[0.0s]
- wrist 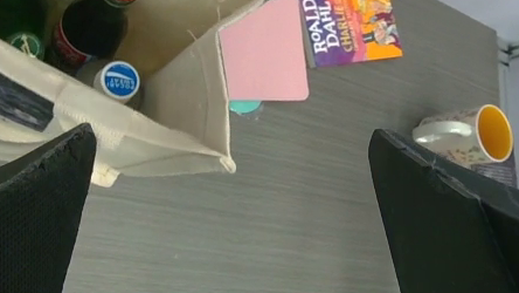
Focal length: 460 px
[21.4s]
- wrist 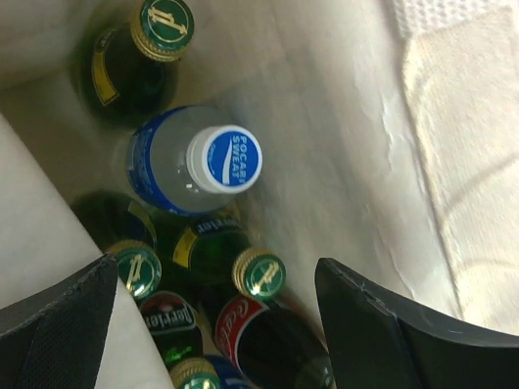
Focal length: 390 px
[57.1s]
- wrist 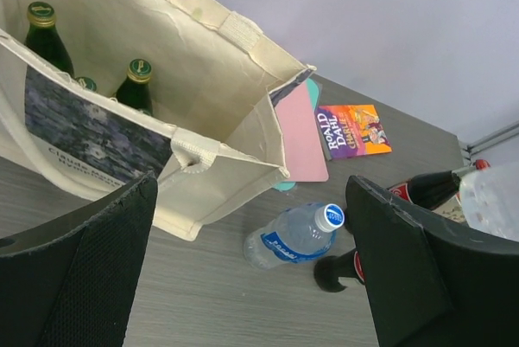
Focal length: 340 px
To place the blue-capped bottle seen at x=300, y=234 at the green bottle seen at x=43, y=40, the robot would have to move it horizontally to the left in the image.
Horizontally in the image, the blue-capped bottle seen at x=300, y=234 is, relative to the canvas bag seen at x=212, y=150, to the right.
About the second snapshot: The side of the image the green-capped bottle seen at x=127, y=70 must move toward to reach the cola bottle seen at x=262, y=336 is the right.
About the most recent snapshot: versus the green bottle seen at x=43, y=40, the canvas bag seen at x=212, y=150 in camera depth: closer
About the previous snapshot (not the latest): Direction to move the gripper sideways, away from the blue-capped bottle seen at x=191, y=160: right.
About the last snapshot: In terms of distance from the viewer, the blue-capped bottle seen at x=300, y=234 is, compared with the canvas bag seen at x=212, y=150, farther.
